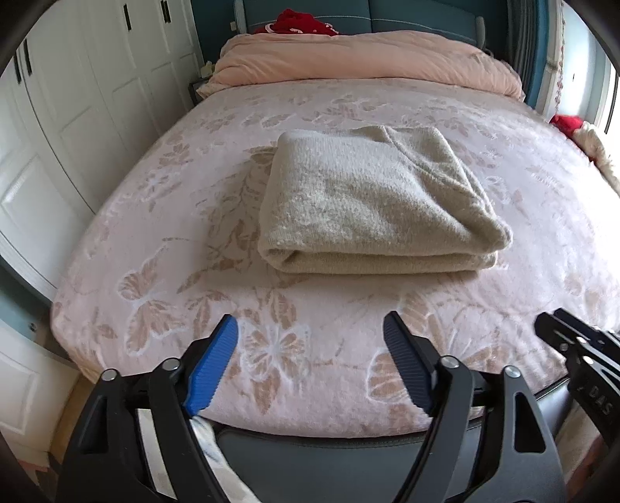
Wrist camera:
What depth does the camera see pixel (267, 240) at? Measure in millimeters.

195 millimeters

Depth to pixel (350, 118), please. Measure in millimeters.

461 millimeters

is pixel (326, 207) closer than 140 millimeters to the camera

No

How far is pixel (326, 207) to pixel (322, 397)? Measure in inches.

6.2 inches

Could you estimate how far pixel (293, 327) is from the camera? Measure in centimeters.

19.8 centimeters

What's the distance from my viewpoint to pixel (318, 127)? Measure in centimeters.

43.7 centimeters

